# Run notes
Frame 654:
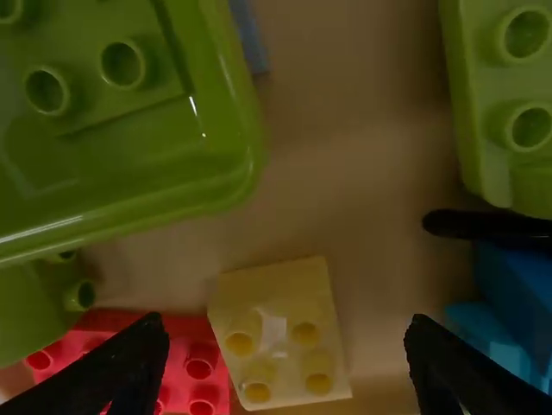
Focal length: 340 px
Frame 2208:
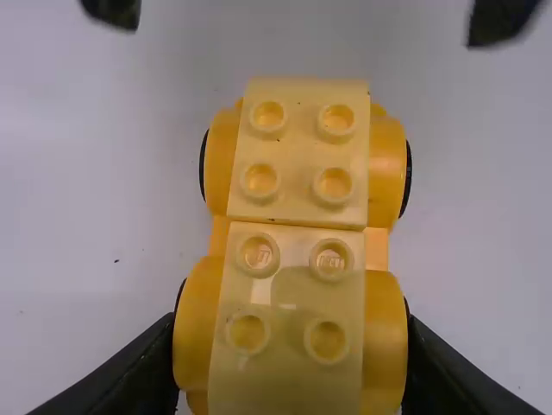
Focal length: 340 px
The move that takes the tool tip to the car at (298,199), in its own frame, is 0.003 m to the right, 0.042 m up and 0.002 m back.
